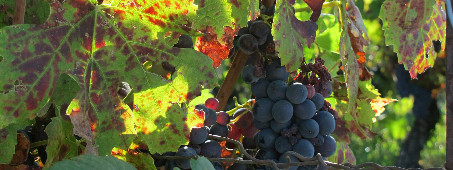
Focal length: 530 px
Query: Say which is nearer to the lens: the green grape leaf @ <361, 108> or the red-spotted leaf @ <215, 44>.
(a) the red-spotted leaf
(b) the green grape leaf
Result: a
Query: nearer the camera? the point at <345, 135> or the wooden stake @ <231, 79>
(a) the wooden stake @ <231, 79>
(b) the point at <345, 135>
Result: a
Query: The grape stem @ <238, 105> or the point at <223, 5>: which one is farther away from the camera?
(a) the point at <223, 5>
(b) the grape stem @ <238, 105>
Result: b
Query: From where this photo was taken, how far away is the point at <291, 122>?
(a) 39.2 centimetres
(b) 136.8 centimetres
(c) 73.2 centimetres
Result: a
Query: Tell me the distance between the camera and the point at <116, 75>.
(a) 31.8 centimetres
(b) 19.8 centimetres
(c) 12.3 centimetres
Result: a
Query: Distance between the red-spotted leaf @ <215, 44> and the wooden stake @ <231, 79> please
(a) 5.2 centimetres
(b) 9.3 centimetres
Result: a
